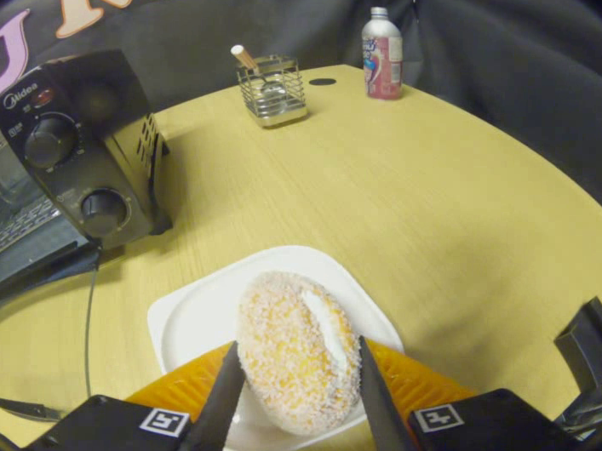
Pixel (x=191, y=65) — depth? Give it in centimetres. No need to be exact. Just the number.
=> 50
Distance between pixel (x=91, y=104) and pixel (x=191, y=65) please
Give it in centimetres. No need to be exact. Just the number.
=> 49
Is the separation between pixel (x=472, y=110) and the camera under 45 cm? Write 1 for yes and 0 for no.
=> 0
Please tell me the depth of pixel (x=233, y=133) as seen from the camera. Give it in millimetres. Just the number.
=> 382
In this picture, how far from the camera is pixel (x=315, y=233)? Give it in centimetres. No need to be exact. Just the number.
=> 21
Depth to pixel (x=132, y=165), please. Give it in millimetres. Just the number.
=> 191
